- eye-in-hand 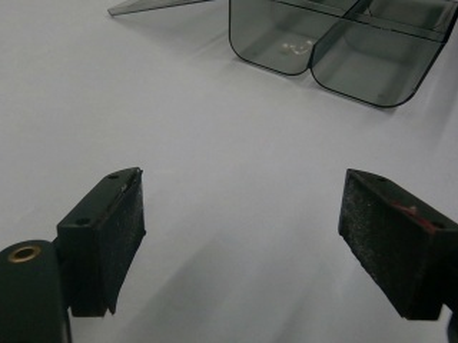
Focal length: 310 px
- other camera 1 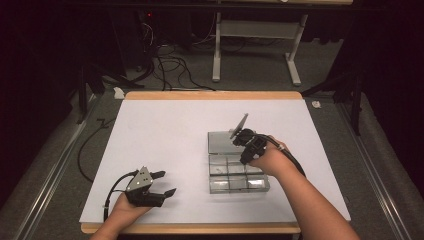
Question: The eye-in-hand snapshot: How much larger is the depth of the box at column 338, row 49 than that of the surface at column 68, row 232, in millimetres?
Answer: 174

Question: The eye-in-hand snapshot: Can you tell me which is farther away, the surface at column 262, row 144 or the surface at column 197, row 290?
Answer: surface at column 262, row 144

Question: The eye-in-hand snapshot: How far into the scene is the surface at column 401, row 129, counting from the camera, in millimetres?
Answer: 184

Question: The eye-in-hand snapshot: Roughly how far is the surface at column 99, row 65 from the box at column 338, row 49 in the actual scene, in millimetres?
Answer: 177

